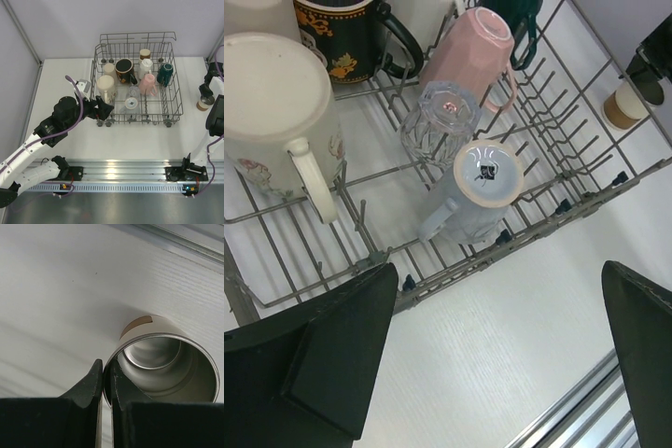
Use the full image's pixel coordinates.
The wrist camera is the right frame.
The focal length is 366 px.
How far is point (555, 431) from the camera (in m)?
0.41
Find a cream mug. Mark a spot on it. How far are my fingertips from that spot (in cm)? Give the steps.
Where the fingertips would meet: pixel (498, 271), depth ≈ 14.9 cm
Cream mug: pixel (267, 103), depth ≈ 27.7 cm
Forward = object depth − fingertip depth = 27.7 − 14.9 = 12.8 cm
Right of the fingertips ≈ -17.7 cm
Down from the fingertips ≈ -11.2 cm
Total distance = √(forward² + right² + down²) = √(12.8² + (-17.7)² + (-11.2)²) = 24.5 cm
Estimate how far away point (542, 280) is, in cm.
48.1
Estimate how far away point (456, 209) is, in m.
0.34
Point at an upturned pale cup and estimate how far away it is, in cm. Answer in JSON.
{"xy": [478, 186], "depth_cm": 32.7}
